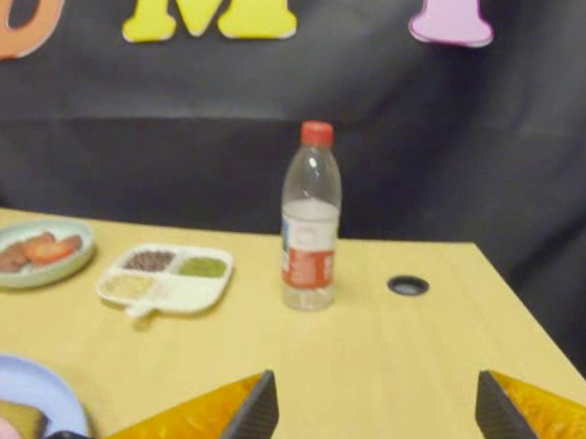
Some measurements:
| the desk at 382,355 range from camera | 0.39 meters |
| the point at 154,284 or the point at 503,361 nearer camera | The point at 503,361 |
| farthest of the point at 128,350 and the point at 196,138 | The point at 196,138 |
